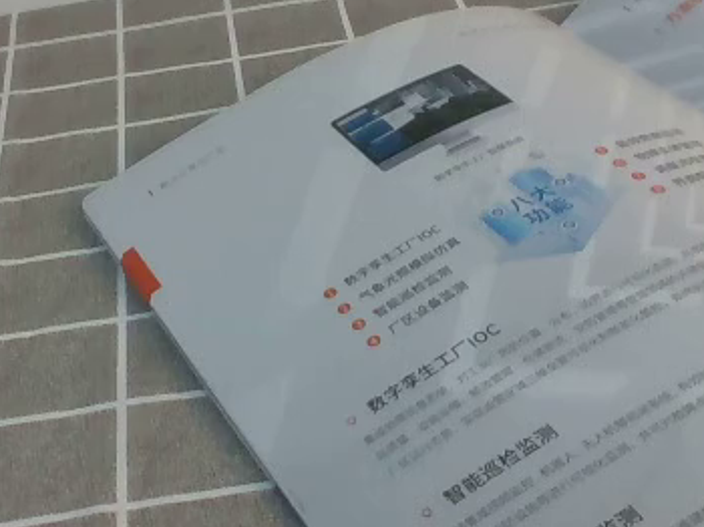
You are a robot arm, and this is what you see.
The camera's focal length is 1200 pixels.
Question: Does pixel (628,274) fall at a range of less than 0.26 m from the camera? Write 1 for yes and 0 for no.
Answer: 0

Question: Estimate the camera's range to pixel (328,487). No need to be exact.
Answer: Approximately 0.33 m.

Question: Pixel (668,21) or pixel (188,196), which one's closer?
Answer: Pixel (188,196).

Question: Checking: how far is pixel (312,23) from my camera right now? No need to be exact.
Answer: Approximately 0.55 m.

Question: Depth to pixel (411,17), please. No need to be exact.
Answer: Approximately 0.55 m.

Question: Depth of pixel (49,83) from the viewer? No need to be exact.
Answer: Approximately 0.54 m.

